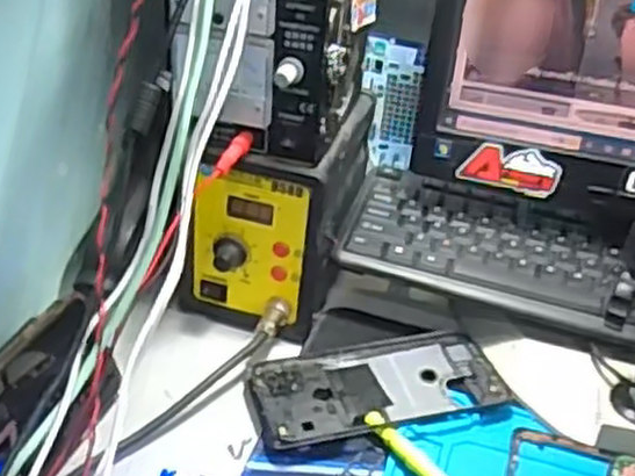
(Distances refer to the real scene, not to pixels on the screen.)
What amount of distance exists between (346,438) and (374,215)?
18.2cm

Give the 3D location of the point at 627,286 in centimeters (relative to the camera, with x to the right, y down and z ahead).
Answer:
(18.4, 2.9, 51.9)

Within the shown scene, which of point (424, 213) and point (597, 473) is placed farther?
point (424, 213)

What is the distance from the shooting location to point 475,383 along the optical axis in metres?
0.584

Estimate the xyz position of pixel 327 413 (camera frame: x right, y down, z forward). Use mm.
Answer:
(7, 111, 549)

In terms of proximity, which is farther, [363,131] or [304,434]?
[363,131]

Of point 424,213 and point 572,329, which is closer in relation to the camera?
point 572,329

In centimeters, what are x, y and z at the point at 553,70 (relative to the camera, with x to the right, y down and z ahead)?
(15.9, -11.3, 58.9)

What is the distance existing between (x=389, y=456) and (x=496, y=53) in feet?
0.915

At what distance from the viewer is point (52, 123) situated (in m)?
0.516

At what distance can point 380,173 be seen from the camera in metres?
0.701

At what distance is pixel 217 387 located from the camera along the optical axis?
0.577m

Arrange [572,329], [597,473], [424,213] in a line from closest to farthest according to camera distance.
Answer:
[597,473] → [572,329] → [424,213]

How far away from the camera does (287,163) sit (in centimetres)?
55.5

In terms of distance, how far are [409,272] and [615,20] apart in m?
0.216

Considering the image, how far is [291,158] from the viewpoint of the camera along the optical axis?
0.552 meters

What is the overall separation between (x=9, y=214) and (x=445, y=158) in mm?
308

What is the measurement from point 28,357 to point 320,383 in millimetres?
186

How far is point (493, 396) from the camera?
1.892 feet

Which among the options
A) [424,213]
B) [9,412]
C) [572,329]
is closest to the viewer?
[9,412]

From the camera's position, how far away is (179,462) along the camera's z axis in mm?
522

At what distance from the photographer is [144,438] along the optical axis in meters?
0.537

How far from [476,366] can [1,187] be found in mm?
328
